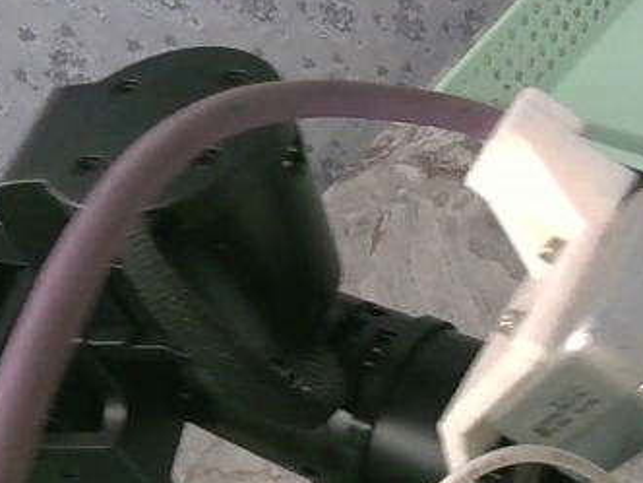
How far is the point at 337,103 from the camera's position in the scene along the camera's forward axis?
0.151 metres

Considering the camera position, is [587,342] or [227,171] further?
[227,171]

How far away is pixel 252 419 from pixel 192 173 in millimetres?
82

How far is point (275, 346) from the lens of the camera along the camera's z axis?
0.189 meters

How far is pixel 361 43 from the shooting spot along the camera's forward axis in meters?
0.798

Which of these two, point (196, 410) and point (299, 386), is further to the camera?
point (196, 410)

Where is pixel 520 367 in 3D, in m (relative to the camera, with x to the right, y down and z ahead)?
(0.034, 0.021, 0.125)

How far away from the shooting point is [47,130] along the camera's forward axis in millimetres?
183

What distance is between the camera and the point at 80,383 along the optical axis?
0.712 ft

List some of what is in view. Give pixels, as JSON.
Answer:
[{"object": "whitish cable", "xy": [545, 454]}]

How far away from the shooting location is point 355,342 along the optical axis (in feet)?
0.678

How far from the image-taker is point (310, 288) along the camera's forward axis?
0.187 meters

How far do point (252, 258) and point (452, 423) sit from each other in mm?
56

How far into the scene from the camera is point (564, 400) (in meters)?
0.123

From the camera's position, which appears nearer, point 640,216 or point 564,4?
point 640,216

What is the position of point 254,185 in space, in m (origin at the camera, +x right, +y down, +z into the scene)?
(-0.014, -0.011, 0.160)

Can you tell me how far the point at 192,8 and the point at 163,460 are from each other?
558 millimetres

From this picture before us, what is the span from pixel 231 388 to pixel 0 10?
0.559 meters
